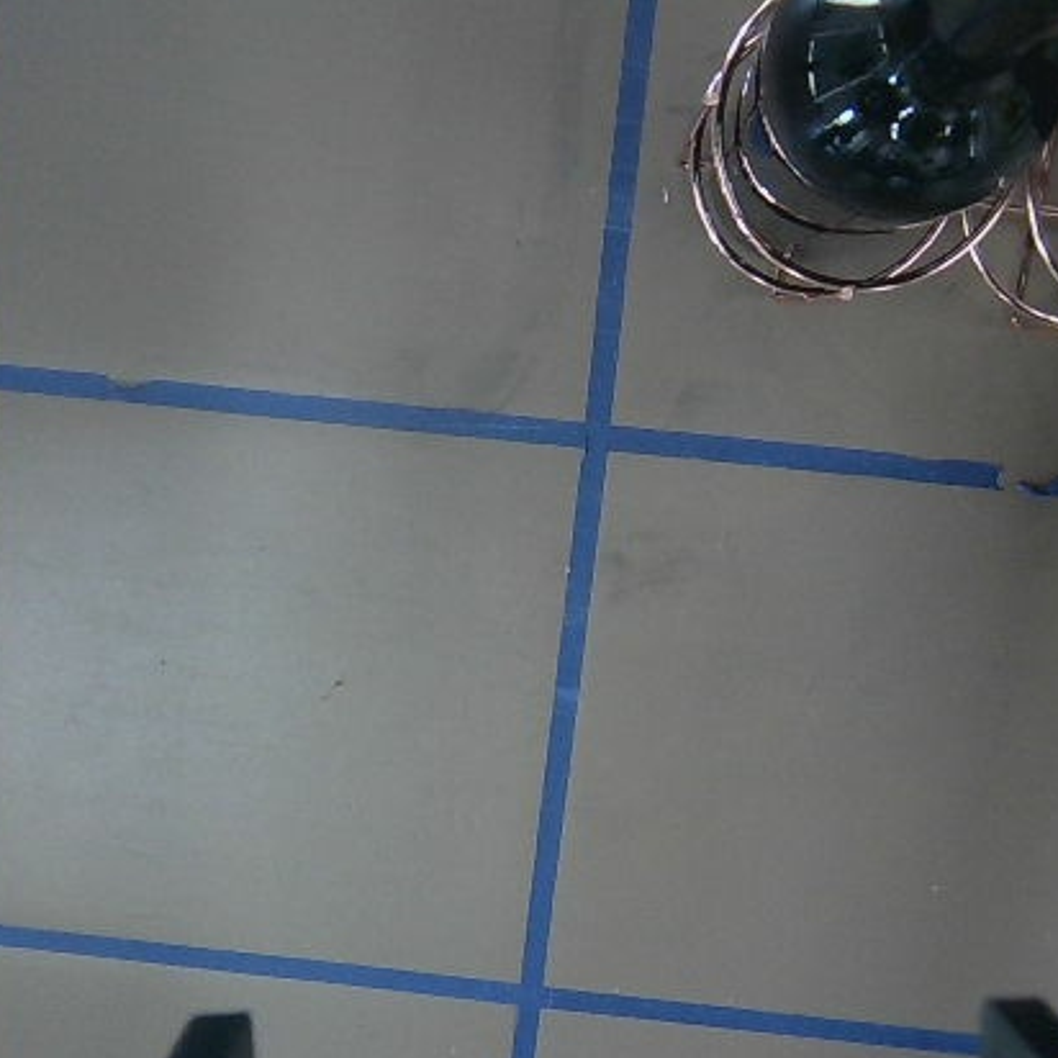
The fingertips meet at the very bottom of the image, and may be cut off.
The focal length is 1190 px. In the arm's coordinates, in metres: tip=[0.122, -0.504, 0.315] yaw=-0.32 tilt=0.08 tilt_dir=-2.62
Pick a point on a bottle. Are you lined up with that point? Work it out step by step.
Bottle: at (912, 91)
Where the gripper would land: (597, 617)
Offset right in the picture ≈ 0.068 m
Offset up in the picture ≈ 0.150 m
Picture right, in the arm's axes = (cos(yaw), sin(yaw)) = (cos(-0.32), sin(-0.32)) = (0.949, -0.315)
Picture up, in the arm's axes = (-sin(yaw), cos(yaw)) = (0.315, 0.949)
Move = offset right × picture right + offset up × picture up = 0.068 × (0.949, -0.315) + 0.150 × (0.315, 0.949) = (0.112, 0.121) m
New position = tip + move = (0.122, -0.504) + (0.112, 0.121) = (0.234, -0.383) m
Distance to move = √(0.112² + 0.121²) = 0.165 m
Lined up (within 0.02 m)? 0.165 ≥ 0.02, so no
